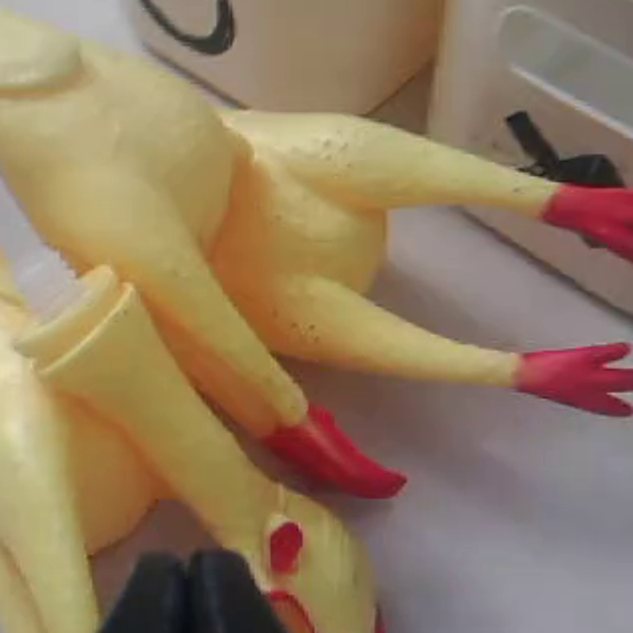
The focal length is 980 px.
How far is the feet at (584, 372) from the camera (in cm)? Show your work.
True span ≈ 2.0 cm
Edge pixels: (584, 347), (584, 409)
Span in pixels = 409 - 347 = 62 px
Depth = focal length × true span / span in pixels = 980 × 2.0 / 62 = 31.6 cm
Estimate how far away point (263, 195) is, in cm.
35.3
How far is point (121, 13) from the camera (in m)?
0.523
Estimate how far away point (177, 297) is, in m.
0.296
